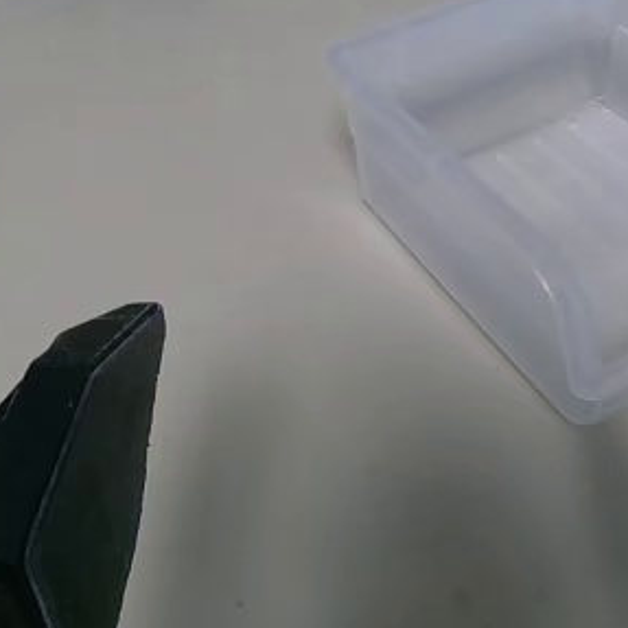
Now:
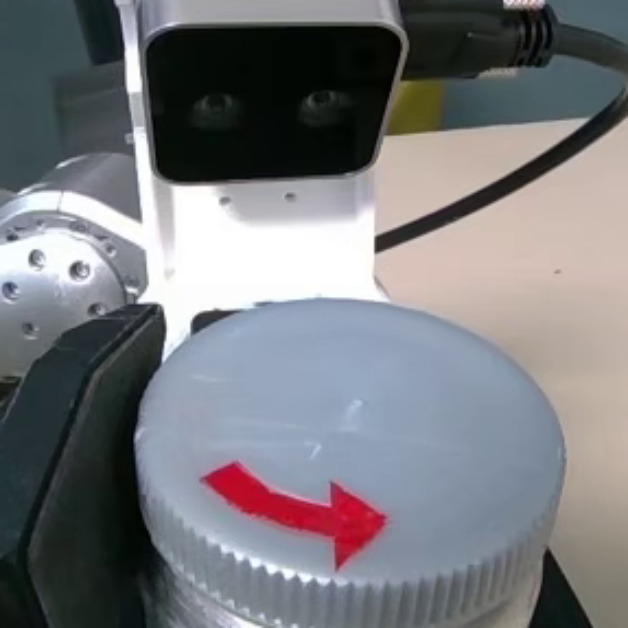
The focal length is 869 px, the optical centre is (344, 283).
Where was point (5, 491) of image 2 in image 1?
on the gripper
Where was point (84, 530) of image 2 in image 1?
on the gripper
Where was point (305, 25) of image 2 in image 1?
out of view
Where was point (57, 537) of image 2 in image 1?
on the gripper
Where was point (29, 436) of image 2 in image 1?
on the gripper
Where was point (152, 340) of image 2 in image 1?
on the gripper
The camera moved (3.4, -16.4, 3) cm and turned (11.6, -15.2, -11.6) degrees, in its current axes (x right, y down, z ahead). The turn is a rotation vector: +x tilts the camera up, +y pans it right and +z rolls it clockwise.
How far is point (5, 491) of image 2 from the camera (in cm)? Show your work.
Same point in image 1: it moves with the camera, so can't triangulate
Estimated depth ≈ 8.1 cm
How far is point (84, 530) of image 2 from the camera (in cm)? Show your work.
Same point in image 1: it moves with the camera, so can't triangulate
Estimated depth ≈ 8.8 cm
